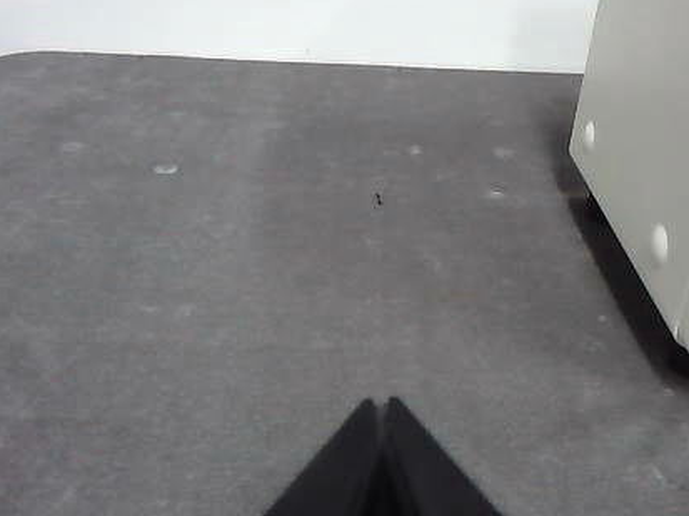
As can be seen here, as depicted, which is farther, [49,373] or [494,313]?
[494,313]

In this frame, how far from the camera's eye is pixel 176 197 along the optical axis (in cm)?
47.8

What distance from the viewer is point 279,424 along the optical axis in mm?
310

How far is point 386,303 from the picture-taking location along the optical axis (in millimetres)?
385

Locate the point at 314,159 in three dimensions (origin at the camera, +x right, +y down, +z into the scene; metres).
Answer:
(-0.021, -0.070, 0.534)

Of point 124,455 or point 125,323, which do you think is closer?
point 124,455

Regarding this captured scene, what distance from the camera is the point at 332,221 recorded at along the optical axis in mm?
457

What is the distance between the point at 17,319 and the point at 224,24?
0.426 meters

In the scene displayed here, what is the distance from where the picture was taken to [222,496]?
11.02 inches

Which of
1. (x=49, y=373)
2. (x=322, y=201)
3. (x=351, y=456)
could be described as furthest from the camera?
(x=322, y=201)

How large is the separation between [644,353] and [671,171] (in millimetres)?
89

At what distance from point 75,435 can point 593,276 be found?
27.0 centimetres

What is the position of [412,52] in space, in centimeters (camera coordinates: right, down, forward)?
(6.6, -19.8, 72.1)

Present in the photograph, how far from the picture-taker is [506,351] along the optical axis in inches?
13.88

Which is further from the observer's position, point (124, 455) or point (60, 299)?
point (60, 299)

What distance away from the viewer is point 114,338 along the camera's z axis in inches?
14.07

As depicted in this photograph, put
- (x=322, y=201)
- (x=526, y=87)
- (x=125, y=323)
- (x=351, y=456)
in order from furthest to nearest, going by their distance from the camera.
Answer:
1. (x=526, y=87)
2. (x=322, y=201)
3. (x=125, y=323)
4. (x=351, y=456)

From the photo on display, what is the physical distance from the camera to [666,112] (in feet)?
1.070

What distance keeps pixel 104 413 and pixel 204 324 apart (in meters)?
0.067

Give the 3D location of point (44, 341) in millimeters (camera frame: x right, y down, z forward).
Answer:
(-136, 38, 355)

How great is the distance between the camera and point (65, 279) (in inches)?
15.66

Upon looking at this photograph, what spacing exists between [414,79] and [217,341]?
416mm

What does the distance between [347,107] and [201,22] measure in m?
0.189
